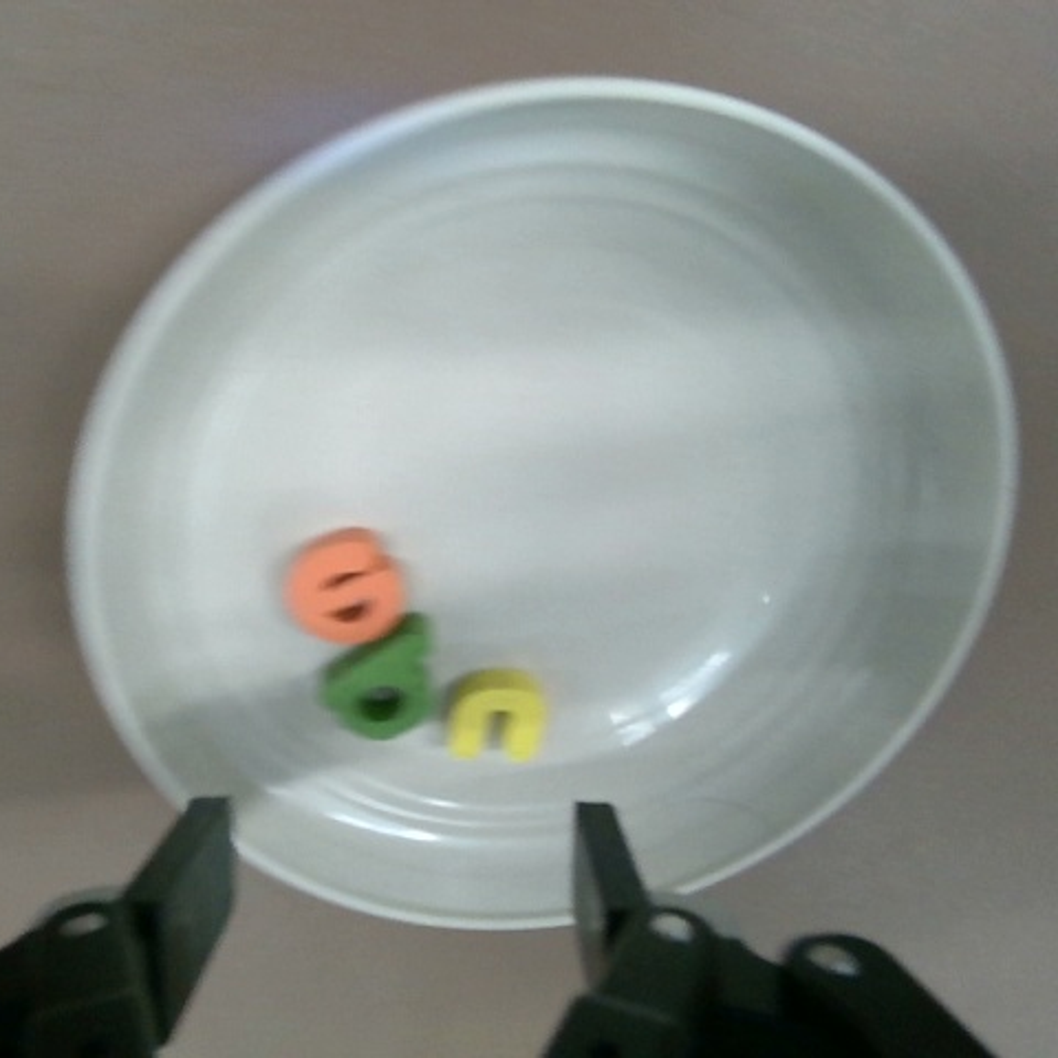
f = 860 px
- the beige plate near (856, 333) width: 19 centimeters
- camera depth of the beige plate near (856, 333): 18 centimeters
